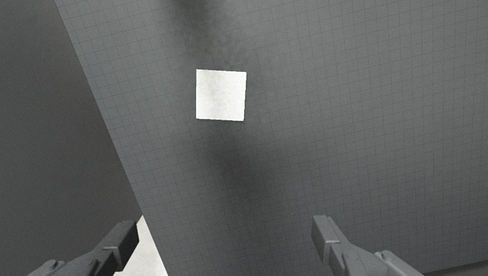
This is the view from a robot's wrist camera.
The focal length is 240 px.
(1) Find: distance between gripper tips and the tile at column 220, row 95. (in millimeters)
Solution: Distance is 273 mm.
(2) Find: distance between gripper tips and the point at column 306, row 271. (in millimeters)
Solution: Distance is 442 mm.
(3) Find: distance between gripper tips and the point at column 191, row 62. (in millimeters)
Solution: Distance is 296 mm.
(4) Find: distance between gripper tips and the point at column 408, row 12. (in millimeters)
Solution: Distance is 416 mm.
